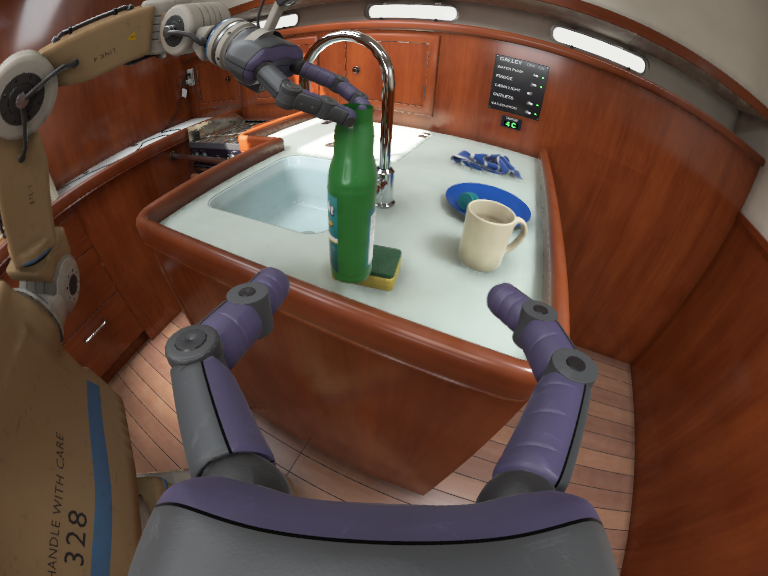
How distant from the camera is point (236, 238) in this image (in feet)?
1.718

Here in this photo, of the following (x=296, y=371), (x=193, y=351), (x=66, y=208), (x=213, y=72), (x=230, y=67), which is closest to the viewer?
(x=193, y=351)

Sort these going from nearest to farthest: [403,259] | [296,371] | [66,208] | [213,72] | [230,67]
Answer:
[230,67] → [403,259] → [296,371] → [66,208] → [213,72]

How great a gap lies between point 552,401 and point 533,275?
0.470m

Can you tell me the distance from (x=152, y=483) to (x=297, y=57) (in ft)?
2.291

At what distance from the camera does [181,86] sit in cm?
136.4

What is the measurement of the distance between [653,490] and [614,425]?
428 mm

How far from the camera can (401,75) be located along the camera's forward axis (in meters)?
1.007

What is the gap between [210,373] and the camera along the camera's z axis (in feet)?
0.228

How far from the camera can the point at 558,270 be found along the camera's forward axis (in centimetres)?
42.0

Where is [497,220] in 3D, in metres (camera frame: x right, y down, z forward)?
(0.192, -0.114, 0.481)

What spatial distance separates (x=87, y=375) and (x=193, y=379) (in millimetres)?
476

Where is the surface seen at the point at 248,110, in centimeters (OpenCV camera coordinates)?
(-76.3, -99.9, 139.3)

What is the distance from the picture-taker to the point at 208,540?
0.026m

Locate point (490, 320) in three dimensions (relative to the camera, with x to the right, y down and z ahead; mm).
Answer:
(149, 45, 406)

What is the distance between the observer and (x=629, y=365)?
1.359 meters

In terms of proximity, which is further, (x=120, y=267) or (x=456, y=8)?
(x=120, y=267)

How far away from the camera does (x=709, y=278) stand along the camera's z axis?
80.9cm

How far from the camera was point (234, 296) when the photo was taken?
107 mm

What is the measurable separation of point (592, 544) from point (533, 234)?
2.110 feet

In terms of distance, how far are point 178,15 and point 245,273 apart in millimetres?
346

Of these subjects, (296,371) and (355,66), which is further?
(355,66)

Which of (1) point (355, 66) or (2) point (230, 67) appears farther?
(1) point (355, 66)
